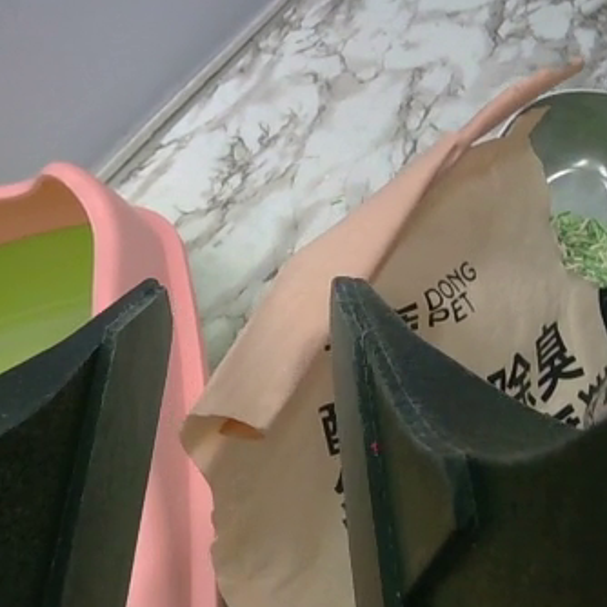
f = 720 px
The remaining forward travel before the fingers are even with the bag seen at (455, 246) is 5.0 cm.
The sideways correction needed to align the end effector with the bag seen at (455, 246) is 6.1 cm right.
